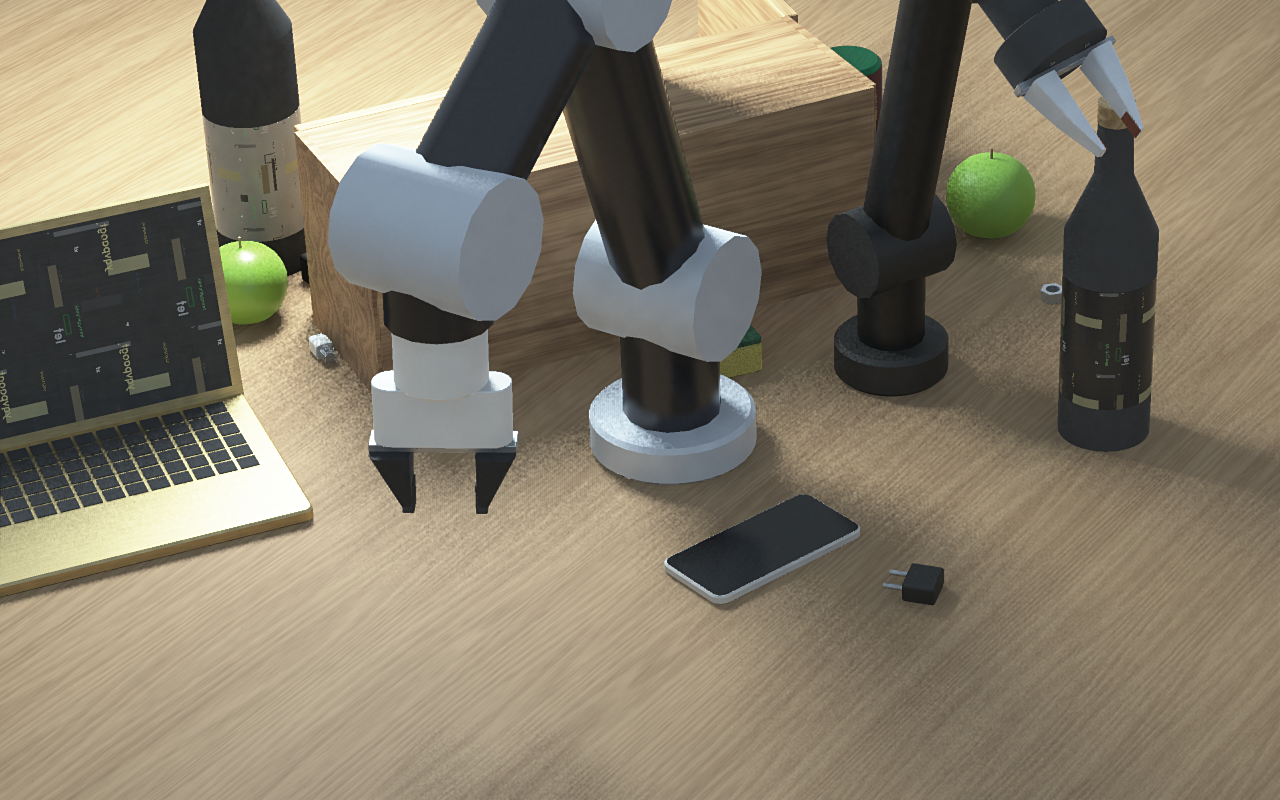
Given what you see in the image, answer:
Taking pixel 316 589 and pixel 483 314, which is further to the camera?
pixel 316 589

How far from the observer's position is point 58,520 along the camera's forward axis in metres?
2.69

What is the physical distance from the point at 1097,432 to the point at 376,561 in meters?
0.60

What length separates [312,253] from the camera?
2.93 metres

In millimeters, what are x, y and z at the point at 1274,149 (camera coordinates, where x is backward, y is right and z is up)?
(-3200, 608, 240)

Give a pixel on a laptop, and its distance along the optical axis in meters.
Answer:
(125,395), 2.816 meters

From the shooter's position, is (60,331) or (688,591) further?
(60,331)

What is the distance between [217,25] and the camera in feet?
9.62

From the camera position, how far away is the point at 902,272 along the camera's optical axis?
278.0 centimetres

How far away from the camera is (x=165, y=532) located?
2.67 meters

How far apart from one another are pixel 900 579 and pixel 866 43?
98.2 cm

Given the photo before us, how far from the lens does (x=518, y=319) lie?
2.87 m

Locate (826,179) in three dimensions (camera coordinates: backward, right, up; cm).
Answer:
(-294.2, 16.4, 19.4)

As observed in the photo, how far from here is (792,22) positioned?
3.04 meters

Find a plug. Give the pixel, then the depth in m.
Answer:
(919, 583), 2.561 m

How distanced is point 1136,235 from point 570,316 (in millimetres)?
516

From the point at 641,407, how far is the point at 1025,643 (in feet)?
1.31

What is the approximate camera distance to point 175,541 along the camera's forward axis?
266.0cm

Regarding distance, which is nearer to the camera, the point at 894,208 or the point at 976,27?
the point at 894,208
